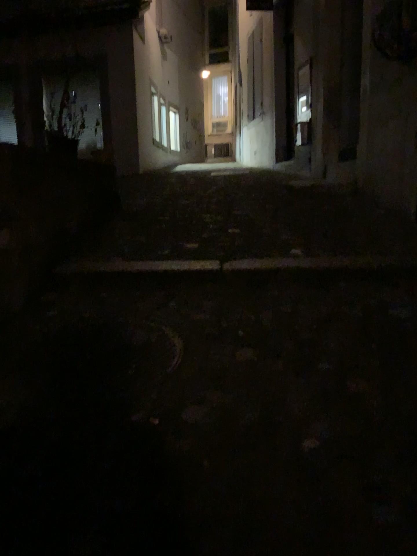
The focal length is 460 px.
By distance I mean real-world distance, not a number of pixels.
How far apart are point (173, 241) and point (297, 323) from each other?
4.94ft

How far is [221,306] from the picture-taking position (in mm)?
2504

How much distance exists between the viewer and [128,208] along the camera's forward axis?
457 cm

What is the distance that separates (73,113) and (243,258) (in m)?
2.43

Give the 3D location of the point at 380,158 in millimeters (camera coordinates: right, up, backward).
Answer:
(1636, 1075, -4379)

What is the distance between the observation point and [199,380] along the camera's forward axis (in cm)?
187

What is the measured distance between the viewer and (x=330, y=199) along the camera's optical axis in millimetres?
4793

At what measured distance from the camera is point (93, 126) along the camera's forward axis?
446cm

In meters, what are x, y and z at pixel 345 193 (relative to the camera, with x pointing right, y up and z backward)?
(1.47, 0.84, -4.93)

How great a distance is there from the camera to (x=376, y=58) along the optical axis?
14.0ft

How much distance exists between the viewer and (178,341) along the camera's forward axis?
2.17 m

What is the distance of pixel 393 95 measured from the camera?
4.10 meters

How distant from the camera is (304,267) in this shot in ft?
9.83

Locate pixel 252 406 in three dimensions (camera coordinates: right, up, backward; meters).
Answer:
(0.17, -0.50, -1.72)
